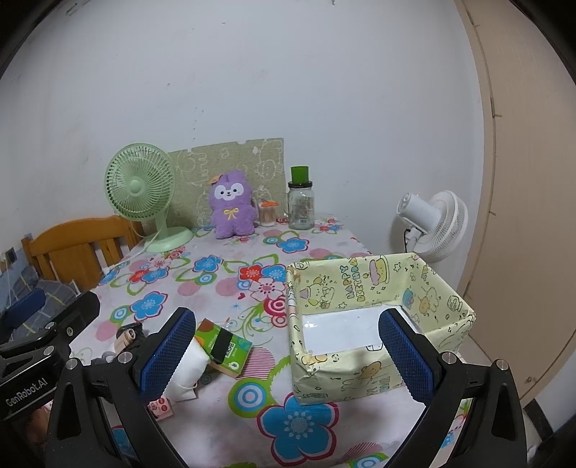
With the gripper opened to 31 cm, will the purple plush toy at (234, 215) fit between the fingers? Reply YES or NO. YES
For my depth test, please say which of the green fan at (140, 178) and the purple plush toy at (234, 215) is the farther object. The purple plush toy
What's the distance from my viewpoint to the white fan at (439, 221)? 64.6 cm
